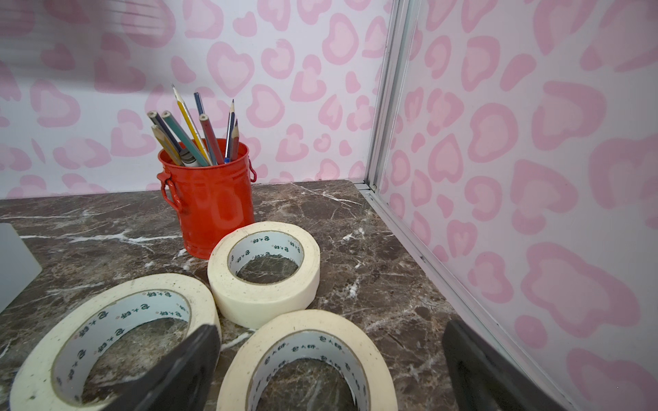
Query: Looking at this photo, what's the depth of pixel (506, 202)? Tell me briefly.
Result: Roughly 29.1 centimeters.
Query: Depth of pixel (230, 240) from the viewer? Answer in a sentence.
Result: The depth is 26.1 centimeters.
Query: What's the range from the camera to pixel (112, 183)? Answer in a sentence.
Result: It's roughly 41.7 centimeters from the lens.
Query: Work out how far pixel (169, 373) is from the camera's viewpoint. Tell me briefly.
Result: 6.8 centimeters or so.
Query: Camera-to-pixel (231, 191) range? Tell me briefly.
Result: Estimated at 25.8 centimeters.
